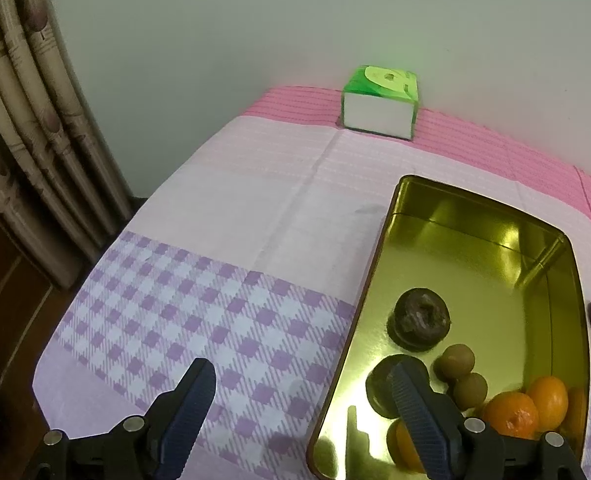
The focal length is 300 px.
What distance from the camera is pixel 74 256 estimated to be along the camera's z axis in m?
0.84

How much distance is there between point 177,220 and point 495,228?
30.5 cm

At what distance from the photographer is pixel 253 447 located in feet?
0.50

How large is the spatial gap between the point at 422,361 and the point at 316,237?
0.13 m

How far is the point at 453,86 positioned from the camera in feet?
1.26

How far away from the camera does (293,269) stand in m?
0.24

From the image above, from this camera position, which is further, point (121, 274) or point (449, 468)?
point (121, 274)

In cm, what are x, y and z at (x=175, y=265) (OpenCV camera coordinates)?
(-10.5, 2.0, 25.1)

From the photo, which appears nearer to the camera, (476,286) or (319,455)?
(319,455)

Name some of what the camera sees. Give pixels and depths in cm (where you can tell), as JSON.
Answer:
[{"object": "gold tin", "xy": [567, 264]}, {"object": "checked cloth", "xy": [213, 313], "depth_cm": 21.8}]

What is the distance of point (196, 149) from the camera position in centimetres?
72.0

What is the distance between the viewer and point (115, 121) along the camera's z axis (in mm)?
741

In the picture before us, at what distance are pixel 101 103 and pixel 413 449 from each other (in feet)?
3.32

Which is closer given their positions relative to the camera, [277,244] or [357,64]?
[277,244]

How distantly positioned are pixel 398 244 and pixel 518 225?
0.12m

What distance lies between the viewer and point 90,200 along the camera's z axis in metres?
0.83

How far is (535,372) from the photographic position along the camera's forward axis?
0.534ft

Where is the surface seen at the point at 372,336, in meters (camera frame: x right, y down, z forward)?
(0.054, 0.067, 0.198)
